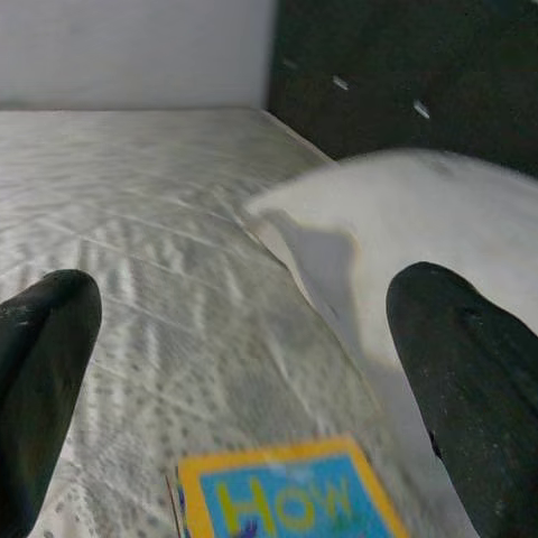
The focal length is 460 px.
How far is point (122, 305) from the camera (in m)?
0.557
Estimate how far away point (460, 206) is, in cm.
46.4
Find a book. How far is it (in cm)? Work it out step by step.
Position in the image: (317, 488)
Opposite edges: (178, 487), (381, 487)
Size in the image = 381 − 178 = 203 px
Actual size ≈ 16.8 cm
Depth = focal length × actual size / size in the image = 460 × 16.8 / 203 = 38.1 cm
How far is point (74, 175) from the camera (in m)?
0.879
